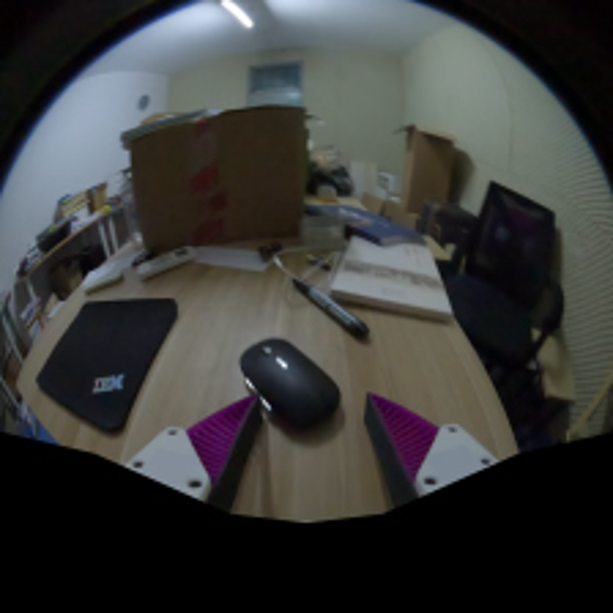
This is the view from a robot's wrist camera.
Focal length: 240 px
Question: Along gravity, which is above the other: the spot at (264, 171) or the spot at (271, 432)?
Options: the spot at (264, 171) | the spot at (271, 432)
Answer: the spot at (264, 171)

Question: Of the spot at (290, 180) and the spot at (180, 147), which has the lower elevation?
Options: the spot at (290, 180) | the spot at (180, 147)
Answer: the spot at (290, 180)

